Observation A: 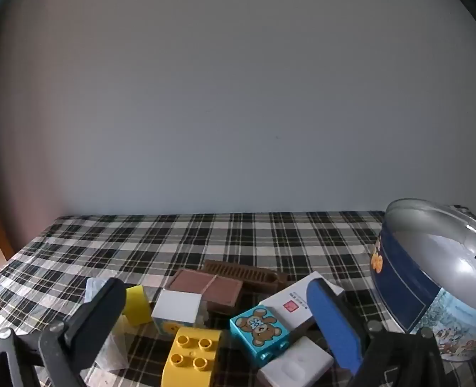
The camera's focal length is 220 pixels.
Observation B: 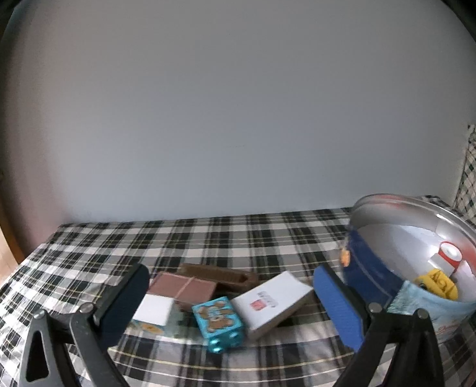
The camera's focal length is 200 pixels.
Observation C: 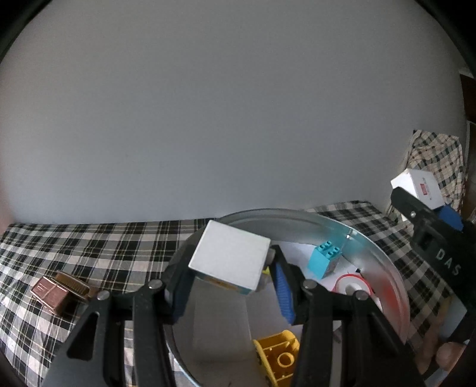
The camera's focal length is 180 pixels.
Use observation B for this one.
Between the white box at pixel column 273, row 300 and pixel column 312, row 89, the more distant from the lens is pixel column 312, row 89.
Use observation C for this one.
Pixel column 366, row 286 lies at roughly 167 mm from the camera.
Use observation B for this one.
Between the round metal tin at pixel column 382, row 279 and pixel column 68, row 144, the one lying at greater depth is pixel column 68, row 144.
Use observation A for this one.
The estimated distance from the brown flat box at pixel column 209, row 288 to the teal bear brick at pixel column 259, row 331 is 77 mm.
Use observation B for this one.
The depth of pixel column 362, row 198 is 268 mm.
